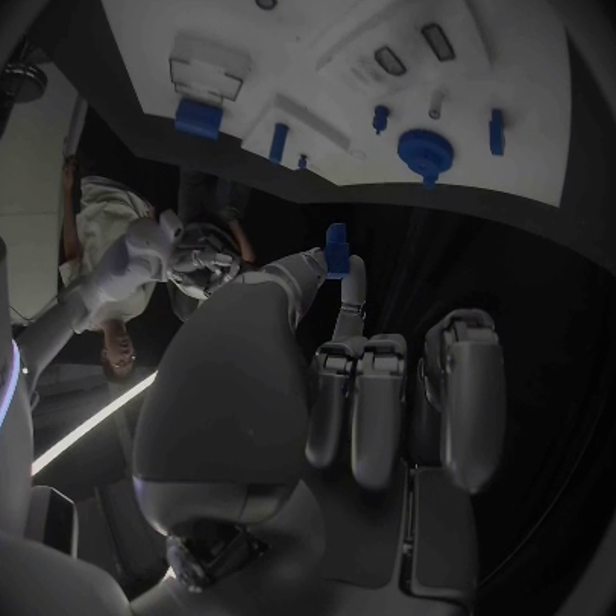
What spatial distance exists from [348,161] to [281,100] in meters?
0.145

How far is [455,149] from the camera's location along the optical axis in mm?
154

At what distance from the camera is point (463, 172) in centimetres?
18.0

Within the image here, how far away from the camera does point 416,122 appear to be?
14.9cm

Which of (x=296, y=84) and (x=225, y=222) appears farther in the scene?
(x=225, y=222)

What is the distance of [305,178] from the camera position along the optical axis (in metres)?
0.439

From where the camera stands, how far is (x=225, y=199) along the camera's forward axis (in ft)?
2.695

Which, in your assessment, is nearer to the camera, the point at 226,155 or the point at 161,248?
the point at 161,248

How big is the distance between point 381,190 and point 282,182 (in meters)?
0.274

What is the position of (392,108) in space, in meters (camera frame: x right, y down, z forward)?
(0.078, -0.145, 0.146)

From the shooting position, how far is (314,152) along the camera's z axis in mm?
257

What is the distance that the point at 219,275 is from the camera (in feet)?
1.194

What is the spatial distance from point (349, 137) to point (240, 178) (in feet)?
1.476

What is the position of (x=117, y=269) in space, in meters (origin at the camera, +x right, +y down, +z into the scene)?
(-0.372, -0.065, 0.296)

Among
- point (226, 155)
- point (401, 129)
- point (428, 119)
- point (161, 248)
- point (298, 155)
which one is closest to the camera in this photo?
point (428, 119)

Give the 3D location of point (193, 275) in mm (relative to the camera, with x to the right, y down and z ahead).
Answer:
(-218, -52, 354)

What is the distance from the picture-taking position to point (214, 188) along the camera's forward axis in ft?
2.612

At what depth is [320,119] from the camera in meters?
0.196

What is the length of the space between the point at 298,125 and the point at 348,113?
0.190 feet

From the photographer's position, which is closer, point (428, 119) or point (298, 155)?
point (428, 119)

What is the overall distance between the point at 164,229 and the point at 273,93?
0.924 feet

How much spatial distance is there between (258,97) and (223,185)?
740mm

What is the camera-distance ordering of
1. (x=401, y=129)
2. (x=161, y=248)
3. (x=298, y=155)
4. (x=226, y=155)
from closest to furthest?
1. (x=401, y=129)
2. (x=298, y=155)
3. (x=161, y=248)
4. (x=226, y=155)
